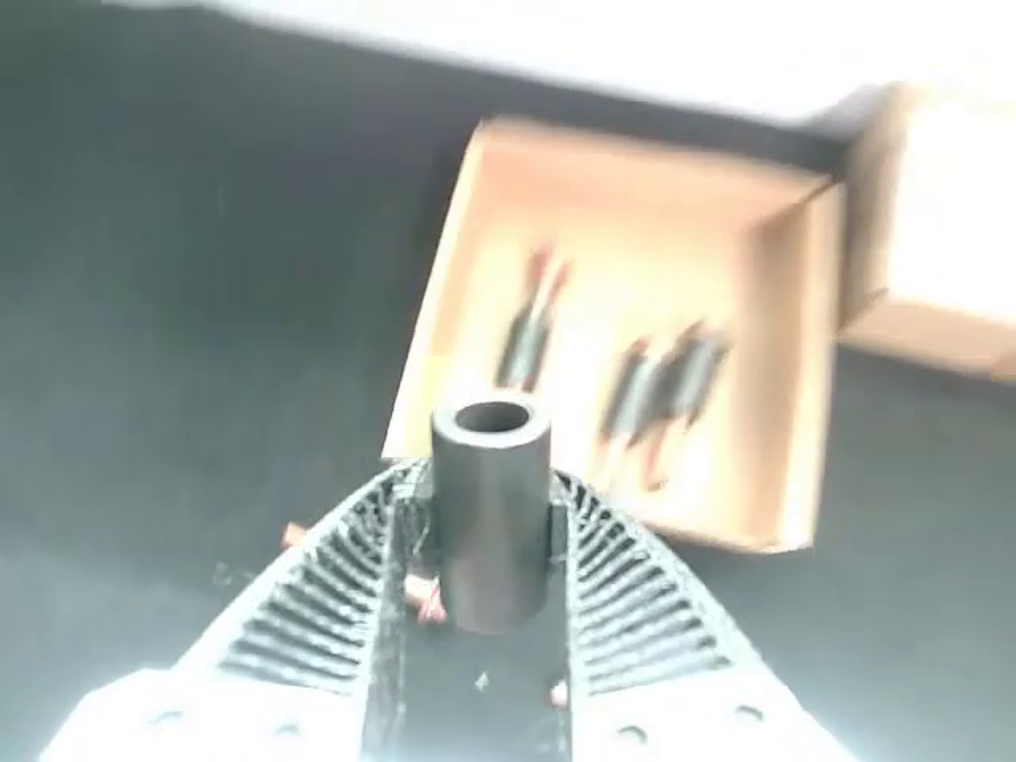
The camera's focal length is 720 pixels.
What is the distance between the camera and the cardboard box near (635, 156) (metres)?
0.309
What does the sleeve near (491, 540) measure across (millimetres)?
20
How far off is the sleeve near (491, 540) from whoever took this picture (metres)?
0.117
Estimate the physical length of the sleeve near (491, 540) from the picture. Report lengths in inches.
1.7
